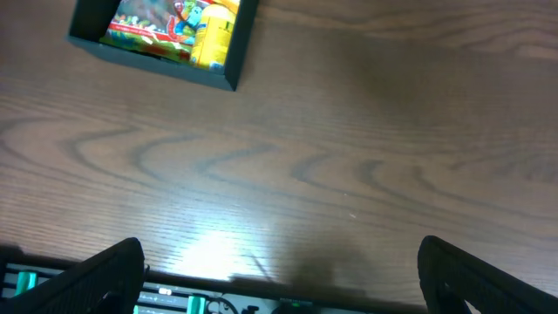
Give the depth of pixel 304,67 relative to the camera.
41.3 cm.
What's the distance from my viewpoint to pixel 227,81?
36.8 cm.
Estimate how far pixel 304,67 lies from the rail at 174,292 in the physical scene.
36.6 cm.
what's the real distance pixel 227,81 to pixel 480,156
37.7 cm.
what depth is the rail at 174,292 at
38.8 cm.
From where this photo was taken, how far away is pixel 35,17?
41.3 cm.
Could you estimate how far pixel 491,262 is from the camera?
40.7 cm.
How far is it from pixel 35,17 over to pixel 402,35?
54.2 cm.
